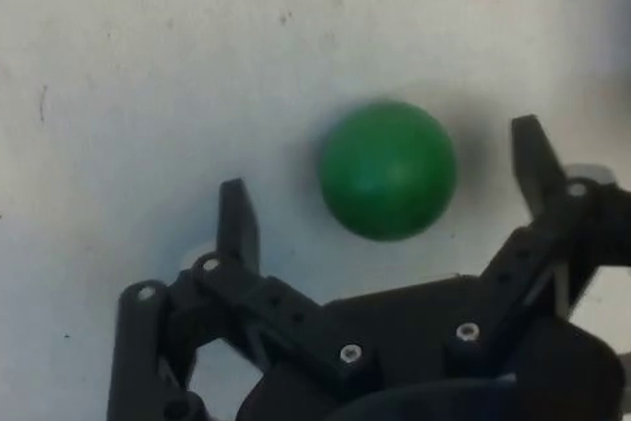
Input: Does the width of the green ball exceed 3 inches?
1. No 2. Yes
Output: 1
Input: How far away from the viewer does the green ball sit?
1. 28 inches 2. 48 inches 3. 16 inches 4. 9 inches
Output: 4
